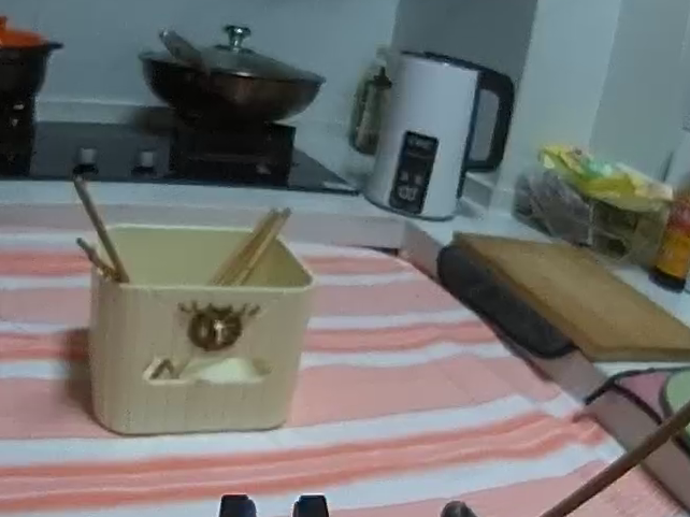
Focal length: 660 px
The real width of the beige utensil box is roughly 0.158 m.
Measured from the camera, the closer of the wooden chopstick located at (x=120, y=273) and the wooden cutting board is the wooden chopstick.
